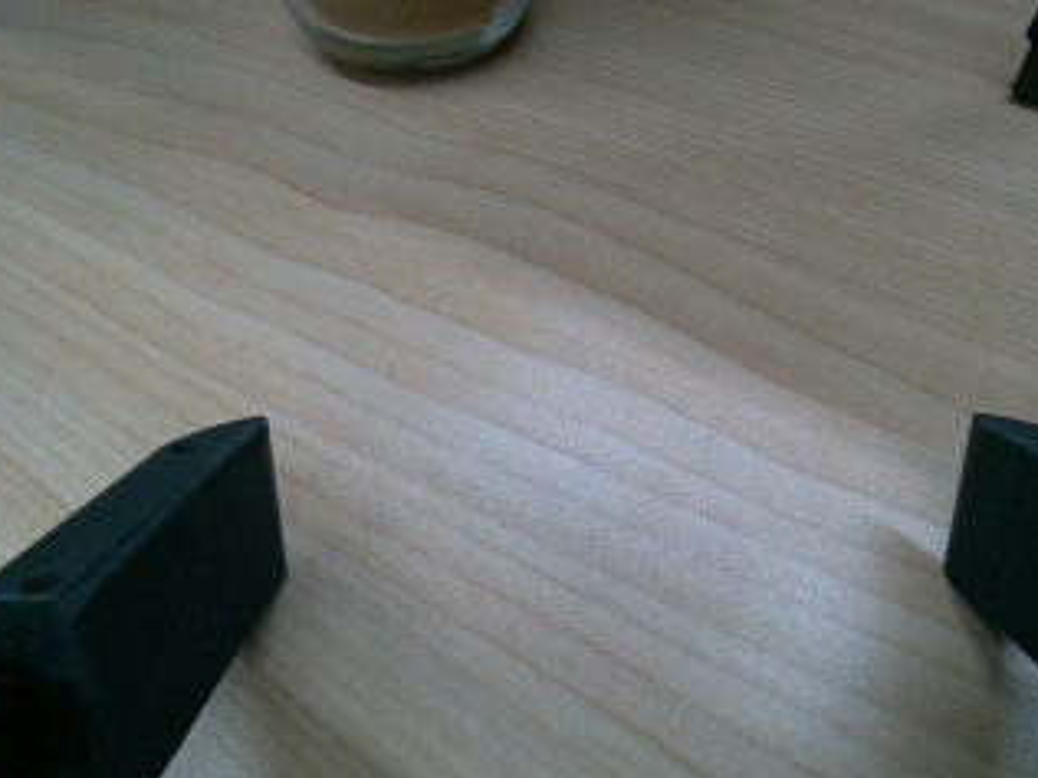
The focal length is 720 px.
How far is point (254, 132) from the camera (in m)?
0.143
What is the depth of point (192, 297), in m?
0.117
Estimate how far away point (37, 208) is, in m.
0.129
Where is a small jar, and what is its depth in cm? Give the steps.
Location: (382, 34)
Endpoints: (310, 36), (507, 36)
Apparent span = 507 - 310 = 197 px
Actual span ~ 4.3 cm
Depth = focal length * actual span / apparent span = 720 * 4.3 / 197 = 15.7 cm
